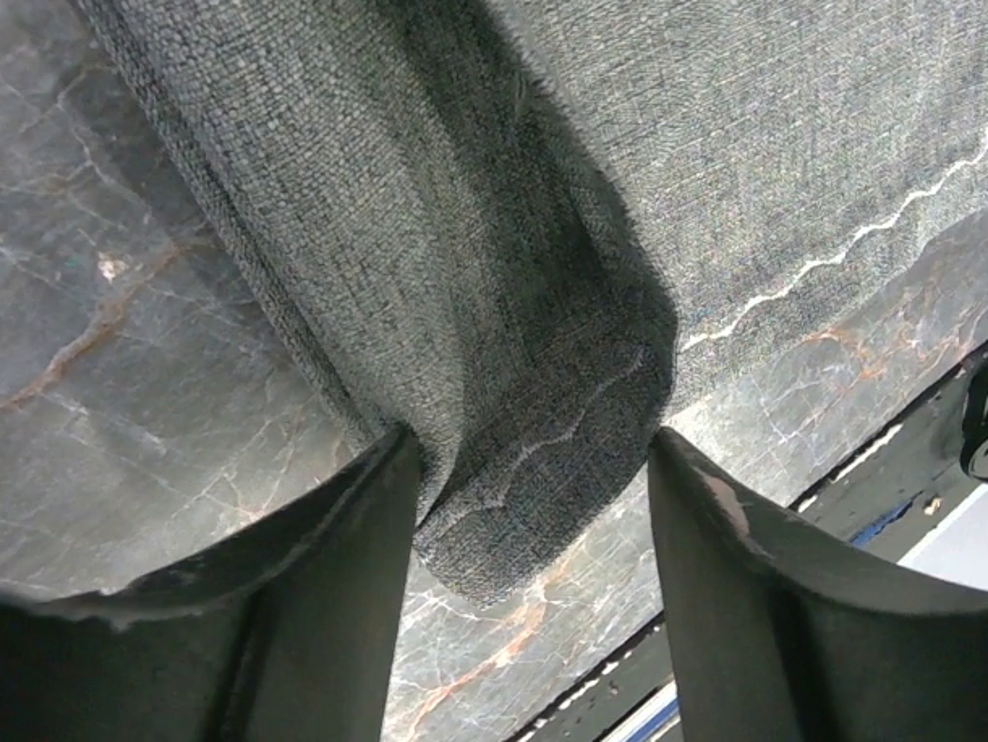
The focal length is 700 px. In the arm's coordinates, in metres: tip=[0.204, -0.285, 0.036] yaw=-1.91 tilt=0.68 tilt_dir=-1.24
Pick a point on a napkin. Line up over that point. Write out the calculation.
Napkin: pixel (747, 143)
Going straight down, the gripper lands at: (502, 417)
Gap right in the image ≈ 0.082 m
Gap up in the image ≈ 0.050 m
Image right, in the arm's axes = (cos(yaw), sin(yaw)) = (cos(-1.91), sin(-1.91)) = (-0.333, -0.943)
Image up, in the arm's axes = (-sin(yaw), cos(yaw)) = (0.943, -0.333)
Move = gap right × image right + gap up × image up = 0.082 × (-0.333, -0.943) + 0.050 × (0.943, -0.333) = (0.020, -0.094) m
Goal = tip + move = (0.204, -0.285) + (0.020, -0.094) = (0.224, -0.379) m
Length of the move = √(0.020² + (-0.094)²) = 0.096 m
Lined up to begin with (within 0.02 m)? 0.096 ≥ 0.02, so no
